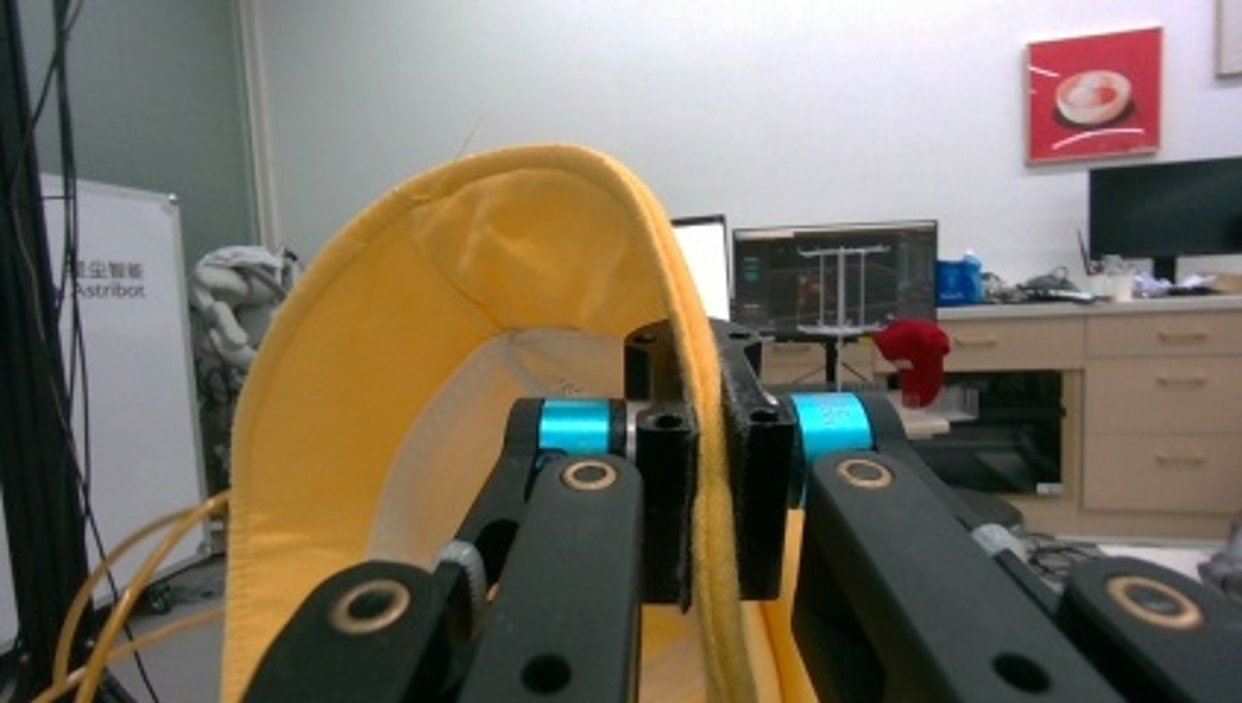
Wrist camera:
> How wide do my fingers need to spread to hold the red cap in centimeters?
11
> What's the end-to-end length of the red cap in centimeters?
18
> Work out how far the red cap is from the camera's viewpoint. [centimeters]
144
